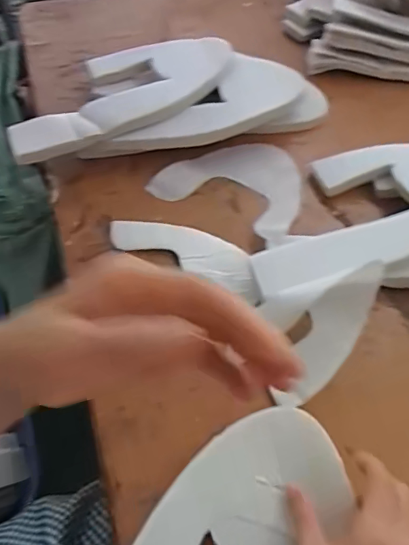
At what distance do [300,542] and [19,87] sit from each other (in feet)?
2.360

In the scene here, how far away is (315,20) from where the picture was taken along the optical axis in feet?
2.657

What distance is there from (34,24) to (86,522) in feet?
2.520

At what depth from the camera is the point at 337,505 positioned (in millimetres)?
384

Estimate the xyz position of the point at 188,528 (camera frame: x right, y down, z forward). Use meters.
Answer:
(-0.008, 0.189, 0.401)

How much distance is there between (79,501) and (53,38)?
707mm

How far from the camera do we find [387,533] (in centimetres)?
34.4

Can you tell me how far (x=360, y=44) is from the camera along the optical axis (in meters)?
0.722

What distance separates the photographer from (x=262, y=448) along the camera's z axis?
0.428m

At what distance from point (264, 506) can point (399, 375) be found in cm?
18.3

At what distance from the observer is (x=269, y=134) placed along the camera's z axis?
67.5cm

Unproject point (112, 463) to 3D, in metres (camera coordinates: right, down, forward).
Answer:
(-0.072, 0.154, 0.442)

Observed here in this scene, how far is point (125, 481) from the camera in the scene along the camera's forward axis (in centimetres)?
43.4

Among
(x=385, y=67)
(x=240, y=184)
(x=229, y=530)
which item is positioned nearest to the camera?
(x=229, y=530)

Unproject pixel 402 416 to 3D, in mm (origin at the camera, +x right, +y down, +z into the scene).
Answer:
(191, 130, 461)

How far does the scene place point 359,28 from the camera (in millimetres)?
717

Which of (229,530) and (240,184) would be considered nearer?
(229,530)

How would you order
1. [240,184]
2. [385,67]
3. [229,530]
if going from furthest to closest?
[385,67]
[240,184]
[229,530]

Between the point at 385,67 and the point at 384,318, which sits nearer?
the point at 384,318

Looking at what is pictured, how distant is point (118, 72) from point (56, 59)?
15.1cm

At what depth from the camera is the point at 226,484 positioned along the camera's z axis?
0.415m

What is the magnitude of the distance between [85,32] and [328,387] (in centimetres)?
71.7
